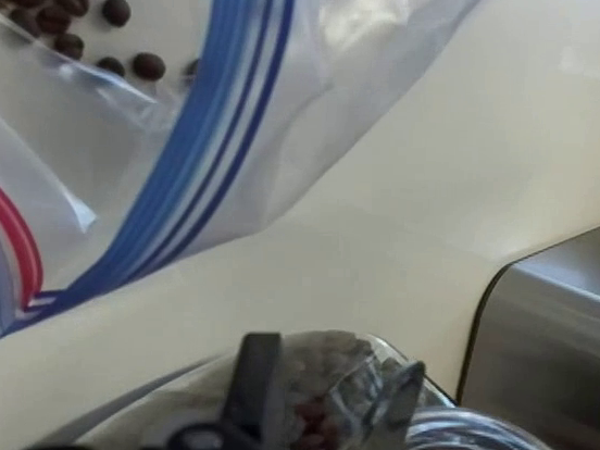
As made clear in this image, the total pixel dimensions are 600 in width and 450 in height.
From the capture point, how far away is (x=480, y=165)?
45.2cm

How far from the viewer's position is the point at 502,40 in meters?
0.424

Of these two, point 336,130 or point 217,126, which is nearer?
point 217,126

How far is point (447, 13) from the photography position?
18.8cm

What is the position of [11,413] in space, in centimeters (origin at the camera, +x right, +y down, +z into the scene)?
(-9.1, 6.0, 25.3)

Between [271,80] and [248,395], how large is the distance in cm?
6.2

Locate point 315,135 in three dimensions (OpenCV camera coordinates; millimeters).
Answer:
(4, -20, 179)

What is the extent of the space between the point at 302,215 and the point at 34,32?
0.146 meters

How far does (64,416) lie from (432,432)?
125 mm

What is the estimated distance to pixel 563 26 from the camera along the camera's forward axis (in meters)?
0.478

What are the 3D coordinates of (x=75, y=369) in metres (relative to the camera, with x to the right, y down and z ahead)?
(-0.075, 0.048, 0.268)

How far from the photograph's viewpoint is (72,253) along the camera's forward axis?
251 mm

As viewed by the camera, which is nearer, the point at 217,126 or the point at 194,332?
the point at 217,126

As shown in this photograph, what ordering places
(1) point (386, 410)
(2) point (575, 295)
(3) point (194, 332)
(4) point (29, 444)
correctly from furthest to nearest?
(2) point (575, 295) > (3) point (194, 332) > (4) point (29, 444) > (1) point (386, 410)

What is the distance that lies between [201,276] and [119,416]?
0.195ft

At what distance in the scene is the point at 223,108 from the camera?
15.3cm

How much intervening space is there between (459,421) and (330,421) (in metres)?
0.039

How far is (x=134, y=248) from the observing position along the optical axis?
17.2 cm

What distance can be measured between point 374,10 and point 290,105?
0.090 feet

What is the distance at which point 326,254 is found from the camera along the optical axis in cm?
36.1

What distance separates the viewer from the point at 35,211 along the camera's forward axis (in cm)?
22.6

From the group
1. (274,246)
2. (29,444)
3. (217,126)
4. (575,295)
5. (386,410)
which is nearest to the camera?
(217,126)

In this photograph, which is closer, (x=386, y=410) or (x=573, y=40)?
(x=386, y=410)
